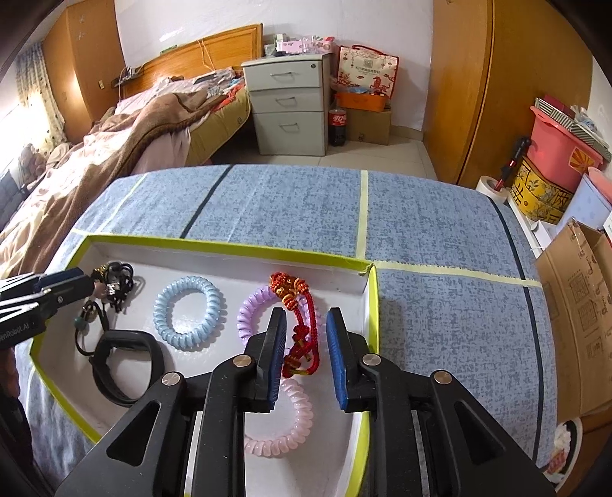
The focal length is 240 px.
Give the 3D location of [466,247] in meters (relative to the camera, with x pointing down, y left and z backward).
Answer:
(-0.008, -0.136, -0.165)

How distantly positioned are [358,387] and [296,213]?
155 millimetres

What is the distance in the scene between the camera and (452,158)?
789 millimetres

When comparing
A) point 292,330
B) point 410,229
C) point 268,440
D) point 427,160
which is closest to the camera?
point 268,440

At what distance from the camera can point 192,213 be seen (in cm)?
21.4

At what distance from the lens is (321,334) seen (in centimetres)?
13.2

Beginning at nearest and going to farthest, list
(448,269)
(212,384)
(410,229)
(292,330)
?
(212,384), (292,330), (448,269), (410,229)

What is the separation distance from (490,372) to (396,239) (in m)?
0.125

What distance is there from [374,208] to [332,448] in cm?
18.3

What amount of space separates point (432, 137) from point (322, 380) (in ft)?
4.635

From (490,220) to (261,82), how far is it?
1158mm

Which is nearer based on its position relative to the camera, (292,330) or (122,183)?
(292,330)

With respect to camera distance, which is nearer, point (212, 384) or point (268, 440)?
point (212, 384)

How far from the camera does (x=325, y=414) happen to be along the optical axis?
10.5 centimetres

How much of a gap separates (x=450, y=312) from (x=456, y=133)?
3.122ft

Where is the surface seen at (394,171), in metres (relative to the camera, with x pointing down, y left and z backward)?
(-0.449, -0.475, -1.116)

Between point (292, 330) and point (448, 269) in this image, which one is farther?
point (448, 269)

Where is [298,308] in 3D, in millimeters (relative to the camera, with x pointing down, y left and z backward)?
(29, 4, -130)

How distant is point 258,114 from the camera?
41.72 inches

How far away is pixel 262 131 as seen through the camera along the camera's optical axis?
114.6 centimetres

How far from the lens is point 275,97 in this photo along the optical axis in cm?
96.8

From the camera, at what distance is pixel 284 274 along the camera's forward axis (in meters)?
0.145

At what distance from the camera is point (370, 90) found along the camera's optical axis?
1.074m
